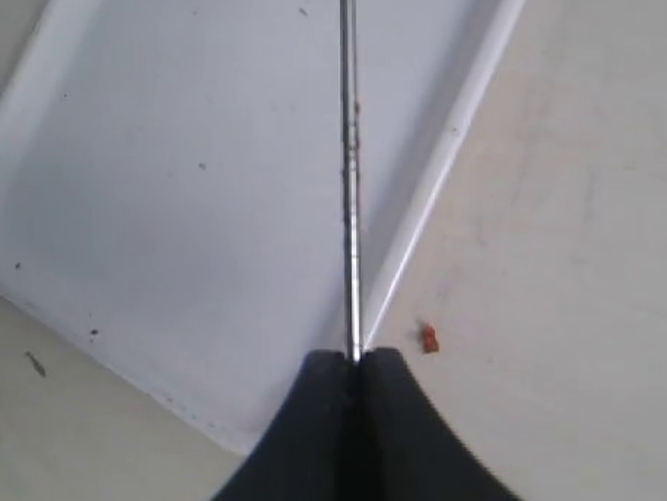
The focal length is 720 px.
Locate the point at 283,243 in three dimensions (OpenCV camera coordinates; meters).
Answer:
(-0.017, -0.002, 0.240)

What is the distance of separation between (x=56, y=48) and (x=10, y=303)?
0.105 metres

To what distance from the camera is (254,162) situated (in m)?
0.250

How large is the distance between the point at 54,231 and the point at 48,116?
5.1 cm

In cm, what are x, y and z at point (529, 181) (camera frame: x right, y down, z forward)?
(5.7, -2.0, 20.9)

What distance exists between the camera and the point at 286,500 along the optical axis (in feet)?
0.253

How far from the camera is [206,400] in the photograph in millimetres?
241

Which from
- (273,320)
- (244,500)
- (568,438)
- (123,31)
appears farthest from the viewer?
(123,31)

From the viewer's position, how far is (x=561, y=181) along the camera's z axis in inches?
8.09

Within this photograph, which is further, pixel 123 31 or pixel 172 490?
pixel 123 31

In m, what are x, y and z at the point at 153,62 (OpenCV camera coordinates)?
(-0.070, -0.074, 0.279)

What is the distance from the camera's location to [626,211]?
197 mm

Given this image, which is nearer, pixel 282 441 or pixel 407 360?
pixel 282 441

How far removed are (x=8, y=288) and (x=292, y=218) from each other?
12.6 centimetres

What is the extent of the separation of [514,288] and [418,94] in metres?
0.070

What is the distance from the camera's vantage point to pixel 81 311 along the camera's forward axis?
0.270m

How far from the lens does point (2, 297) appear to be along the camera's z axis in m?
0.288

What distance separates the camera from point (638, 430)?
0.611 ft

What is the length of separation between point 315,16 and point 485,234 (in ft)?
0.332

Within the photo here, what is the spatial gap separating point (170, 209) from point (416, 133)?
9.6 cm

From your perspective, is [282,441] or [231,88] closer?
[282,441]

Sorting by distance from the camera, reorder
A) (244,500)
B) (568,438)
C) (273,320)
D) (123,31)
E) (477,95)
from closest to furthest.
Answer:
1. (244,500)
2. (568,438)
3. (477,95)
4. (273,320)
5. (123,31)

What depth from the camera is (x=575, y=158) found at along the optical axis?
205 millimetres
